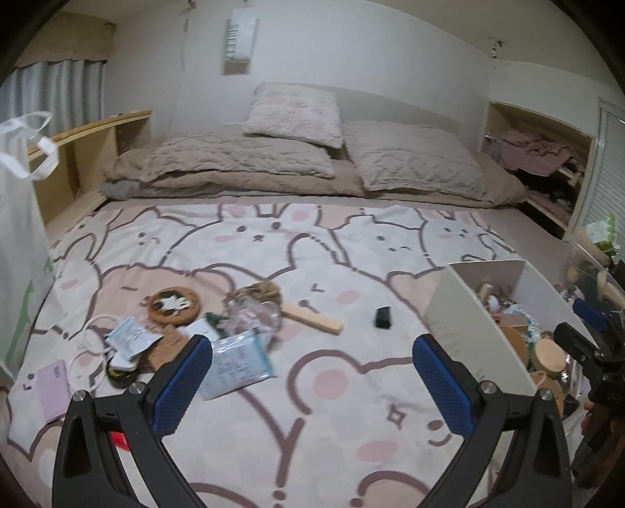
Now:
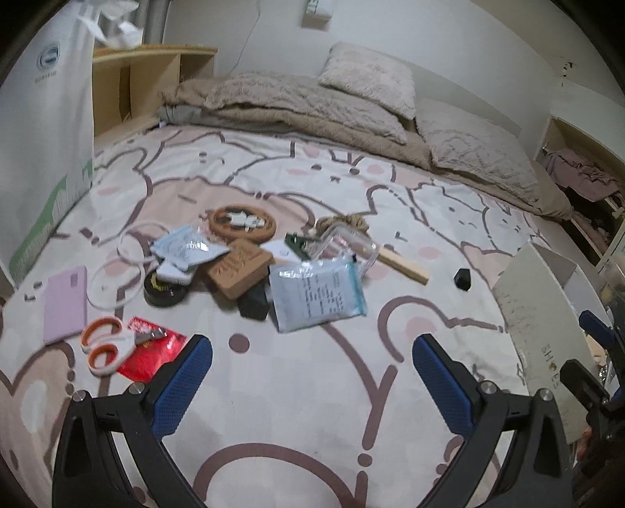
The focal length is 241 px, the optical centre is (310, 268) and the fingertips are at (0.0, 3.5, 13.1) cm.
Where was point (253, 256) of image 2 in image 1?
[176, 342]
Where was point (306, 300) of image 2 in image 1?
[219, 373]
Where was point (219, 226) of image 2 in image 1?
[154, 313]
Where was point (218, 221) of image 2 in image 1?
[153, 308]
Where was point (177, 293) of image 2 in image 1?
[130, 376]
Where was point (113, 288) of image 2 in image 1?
[86, 376]
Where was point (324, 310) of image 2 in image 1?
[236, 379]
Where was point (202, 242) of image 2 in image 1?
[141, 333]
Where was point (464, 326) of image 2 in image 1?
[381, 368]
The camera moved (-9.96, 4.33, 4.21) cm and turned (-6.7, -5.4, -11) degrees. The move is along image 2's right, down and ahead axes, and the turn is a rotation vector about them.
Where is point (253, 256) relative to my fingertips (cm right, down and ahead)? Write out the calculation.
In image 1: (176, 342)
Lens distortion: too large to triangulate
Depth ≈ 24.4 cm
Right of the camera = (x − centre x) × depth / focal length = (253 − 310) × 24.4 / 241 = -5.8 cm
Down from the camera = (y − centre y) × depth / focal length = (256 − 268) × 24.4 / 241 = -1.2 cm
Offset = (right, down, depth) − fingertips = (-5.8, -1.2, 24.4) − (0.0, 3.5, 13.1) = (-5.8, -4.7, 11.3) cm
Between the fingers? no
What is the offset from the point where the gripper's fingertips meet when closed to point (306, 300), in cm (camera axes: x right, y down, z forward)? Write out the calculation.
In image 1: (219, 373)
Lens distortion: too large to triangulate
Depth ≈ 23.3 cm
Right of the camera = (x − centre x) × depth / focal length = (306 − 310) × 23.3 / 241 = -0.4 cm
Down from the camera = (y − centre y) × depth / focal length = (300 − 268) × 23.3 / 241 = 3.1 cm
Offset = (right, down, depth) − fingertips = (-0.4, 3.1, 23.3) − (0.0, 3.5, 13.1) = (-0.4, -0.4, 10.2) cm
Between the fingers? no
